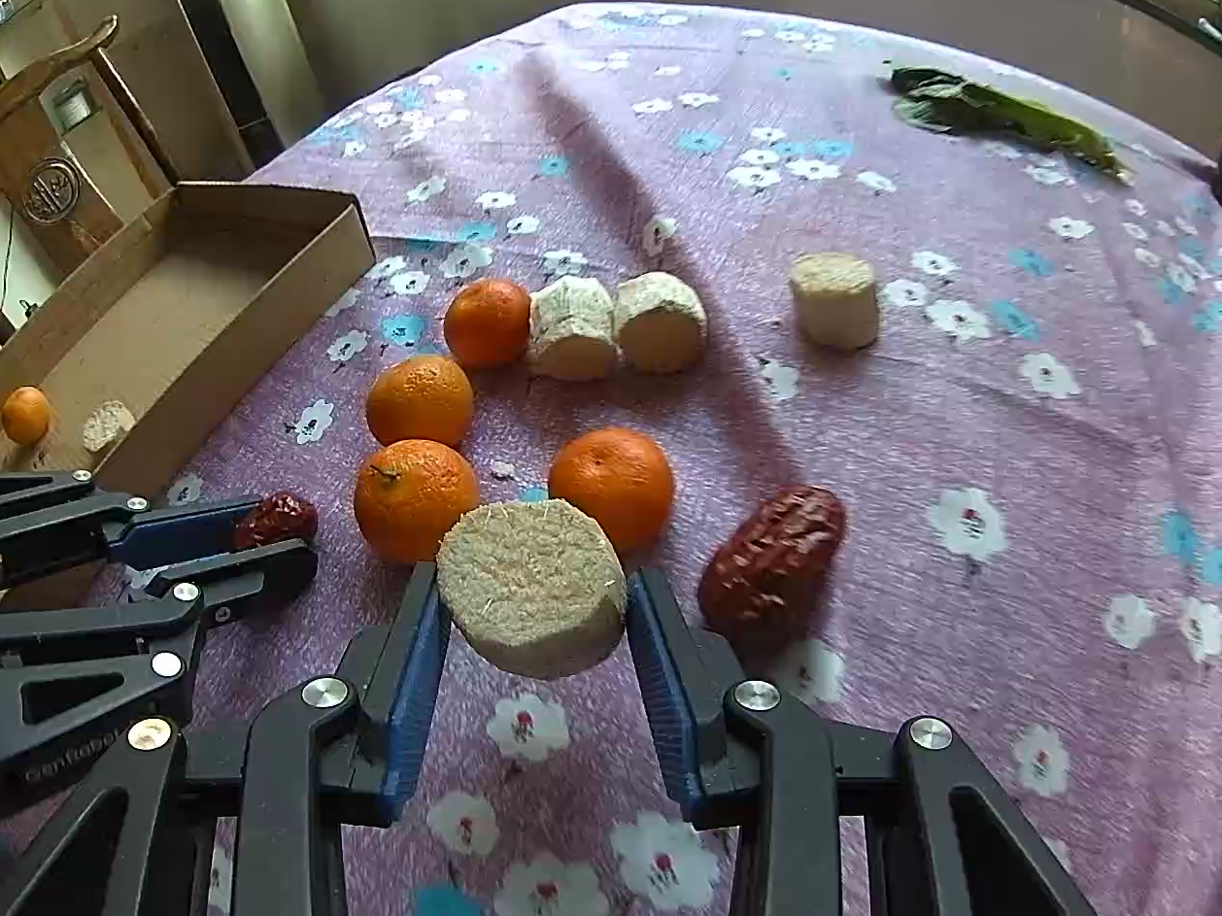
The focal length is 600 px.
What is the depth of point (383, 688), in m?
0.076
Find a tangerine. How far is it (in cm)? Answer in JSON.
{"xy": [415, 489], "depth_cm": 15.9}
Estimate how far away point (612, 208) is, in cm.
26.8
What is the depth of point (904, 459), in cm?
15.8
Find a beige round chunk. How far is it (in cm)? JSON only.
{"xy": [533, 593], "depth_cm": 10.4}
